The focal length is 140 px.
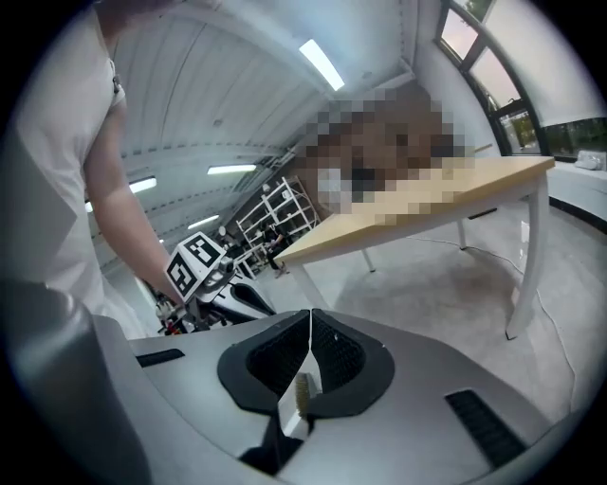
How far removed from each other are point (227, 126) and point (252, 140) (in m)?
0.715

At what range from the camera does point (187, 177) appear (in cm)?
215.3

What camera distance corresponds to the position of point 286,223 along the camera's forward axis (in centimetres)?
423.0

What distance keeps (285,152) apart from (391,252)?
327.8 cm

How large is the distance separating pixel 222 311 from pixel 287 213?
11.918ft

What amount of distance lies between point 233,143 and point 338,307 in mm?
2970

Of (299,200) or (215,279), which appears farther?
(299,200)

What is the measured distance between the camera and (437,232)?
1.219m

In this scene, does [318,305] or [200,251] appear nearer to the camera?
[200,251]

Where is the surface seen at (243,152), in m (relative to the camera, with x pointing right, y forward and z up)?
(-1.228, 2.310, 1.687)

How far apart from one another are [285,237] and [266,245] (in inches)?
15.27

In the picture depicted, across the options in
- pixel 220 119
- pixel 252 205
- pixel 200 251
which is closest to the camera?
pixel 200 251

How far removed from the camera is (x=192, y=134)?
1.381m

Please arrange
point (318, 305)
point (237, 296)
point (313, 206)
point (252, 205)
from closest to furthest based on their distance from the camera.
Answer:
point (237, 296) < point (318, 305) < point (313, 206) < point (252, 205)

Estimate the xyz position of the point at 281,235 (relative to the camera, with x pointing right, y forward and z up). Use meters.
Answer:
(-0.521, 2.687, 0.121)

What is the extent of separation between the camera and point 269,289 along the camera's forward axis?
7.535 feet

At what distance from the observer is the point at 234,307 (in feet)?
0.669

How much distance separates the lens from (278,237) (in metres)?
2.673

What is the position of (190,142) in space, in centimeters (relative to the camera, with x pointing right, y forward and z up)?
(-172.5, 149.1, 144.7)

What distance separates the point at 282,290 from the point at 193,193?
306.2 cm

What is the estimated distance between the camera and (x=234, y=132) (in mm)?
1857

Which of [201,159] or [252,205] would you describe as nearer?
[201,159]

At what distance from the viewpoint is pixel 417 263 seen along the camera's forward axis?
3.378 ft
